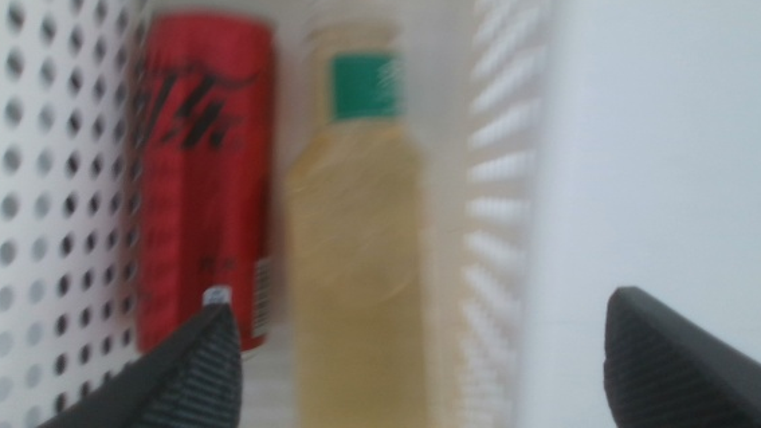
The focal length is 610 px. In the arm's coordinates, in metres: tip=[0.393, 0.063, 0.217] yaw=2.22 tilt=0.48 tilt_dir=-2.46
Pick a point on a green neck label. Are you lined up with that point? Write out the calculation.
Green neck label: at (365, 94)
Going straight down, the gripper lands at: (432, 282)
Gap right in the image ≈ -0.023 m
Gap up in the image ≈ 0.079 m
Image right, in the arm's axes = (cos(yaw), sin(yaw)) = (cos(2.22), sin(2.22)) = (-0.605, 0.797)
Image up, in the arm's axes = (-sin(yaw), cos(yaw)) = (-0.797, -0.605)
Move = gap right * image right + gap up * image up = -0.023 * (-0.605, 0.797) + 0.079 * (-0.797, -0.605) = (-0.049, -0.066) m
New position = tip + move = (0.393, 0.063) + (-0.049, -0.066) = (0.344, -0.003) m
Length of the move = sqrt((-0.049)^2 + (-0.066)^2) = 0.082 m
Lined up (within 0.02 m)? 0.082 >= 0.02, so no
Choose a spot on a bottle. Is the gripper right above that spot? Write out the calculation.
Bottle: at (353, 179)
Going straight down, the gripper lands at: (432, 282)
Gap right in the image ≈ -0.028 m
Gap up in the image ≈ 0.045 m
Image right, in the arm's axes = (cos(yaw), sin(yaw)) = (cos(2.22), sin(2.22)) = (-0.605, 0.797)
Image up, in the arm's axes = (-sin(yaw), cos(yaw)) = (-0.797, -0.605)
Move = gap right * image right + gap up * image up = -0.028 * (-0.605, 0.797) + 0.045 * (-0.797, -0.605) = (-0.019, -0.050) m
New position = tip + move = (0.393, 0.063) + (-0.019, -0.050) = (0.374, 0.013) m
Length of the move = sqrt((-0.019)^2 + (-0.050)^2) = 0.053 m
Lined up (within 0.02 m)? 0.053 >= 0.02, so no
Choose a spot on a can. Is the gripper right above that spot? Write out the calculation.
Can: at (204, 103)
Going straight down, the gripper lands at: (432, 282)
Gap right in the image ≈ -0.082 m
Gap up in the image ≈ 0.074 m
Image right, in the arm's axes = (cos(yaw), sin(yaw)) = (cos(2.22), sin(2.22)) = (-0.605, 0.797)
Image up, in the arm's axes = (-sin(yaw), cos(yaw)) = (-0.797, -0.605)
Move = gap right * image right + gap up * image up = -0.082 * (-0.605, 0.797) + 0.074 * (-0.797, -0.605) = (-0.009, -0.110) m
New position = tip + move = (0.393, 0.063) + (-0.009, -0.110) = (0.384, -0.047) m
Length of the move = sqrt((-0.009)^2 + (-0.110)^2) = 0.110 m
Lined up (within 0.02 m)? 0.110 >= 0.02, so no
